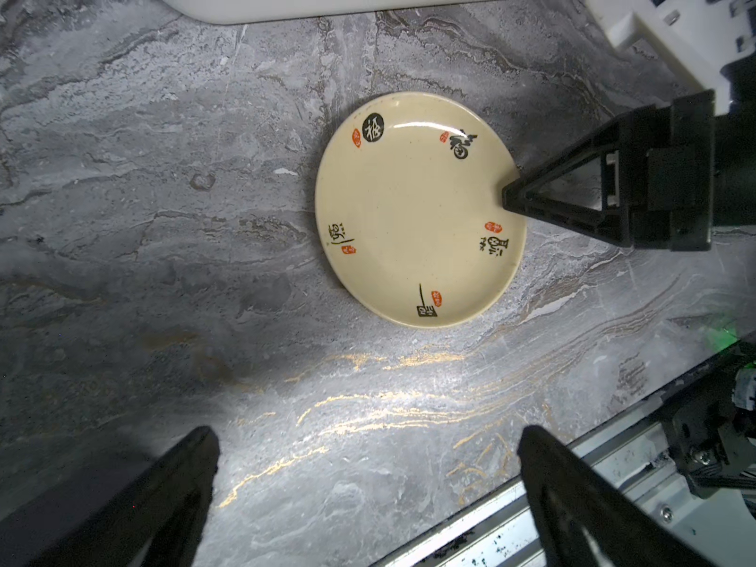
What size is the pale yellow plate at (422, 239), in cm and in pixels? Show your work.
True span ≈ 15.2 cm
Opposite edges: (399, 93), (439, 326)
Span in the image = √((439 - 399)² + (326 - 93)²) = 236 px
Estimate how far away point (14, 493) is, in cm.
16.4
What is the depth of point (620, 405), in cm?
25.4
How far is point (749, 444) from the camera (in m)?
0.258
